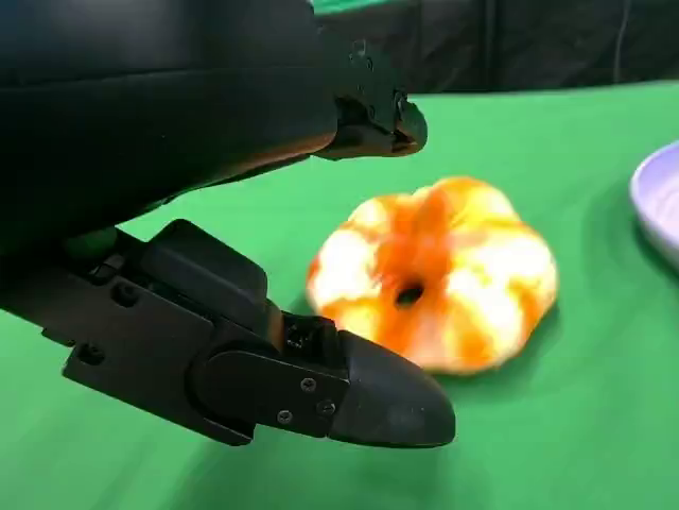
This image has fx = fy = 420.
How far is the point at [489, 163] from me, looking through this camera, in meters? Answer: approximately 0.325 meters
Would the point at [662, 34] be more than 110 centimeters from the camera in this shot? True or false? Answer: false
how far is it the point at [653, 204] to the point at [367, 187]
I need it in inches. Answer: approximately 7.1 inches
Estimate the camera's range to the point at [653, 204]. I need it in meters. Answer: approximately 0.225 meters
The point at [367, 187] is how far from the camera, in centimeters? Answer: approximately 32.3 centimeters
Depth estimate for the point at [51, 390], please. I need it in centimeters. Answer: approximately 18.9 centimeters
